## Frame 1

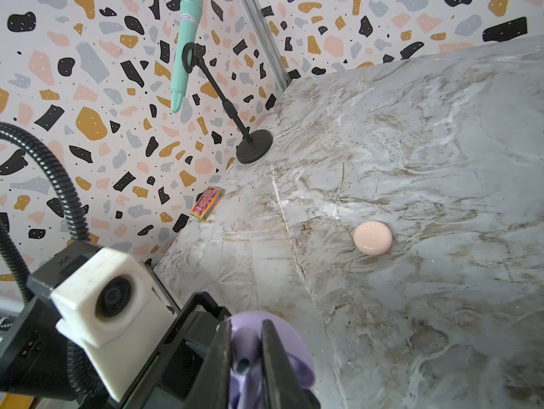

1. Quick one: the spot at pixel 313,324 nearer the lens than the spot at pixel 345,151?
Yes.
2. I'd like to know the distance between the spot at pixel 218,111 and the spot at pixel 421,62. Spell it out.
Fifty-two centimetres.
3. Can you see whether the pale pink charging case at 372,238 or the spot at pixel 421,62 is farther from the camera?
The spot at pixel 421,62.
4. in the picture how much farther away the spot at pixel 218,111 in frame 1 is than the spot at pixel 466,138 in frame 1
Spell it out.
Thirty centimetres.
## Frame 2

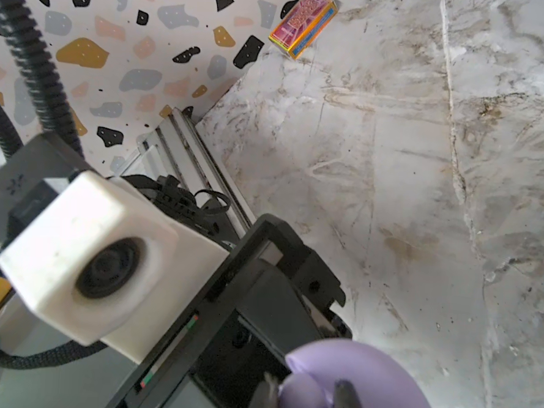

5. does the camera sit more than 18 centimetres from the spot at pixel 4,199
No.
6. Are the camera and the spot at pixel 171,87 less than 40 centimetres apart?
No.
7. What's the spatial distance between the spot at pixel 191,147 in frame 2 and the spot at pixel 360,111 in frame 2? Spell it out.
Twenty-seven centimetres.
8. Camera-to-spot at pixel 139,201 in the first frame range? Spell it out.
Fifty-eight centimetres.
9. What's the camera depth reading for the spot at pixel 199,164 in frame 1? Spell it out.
Sixty-eight centimetres.
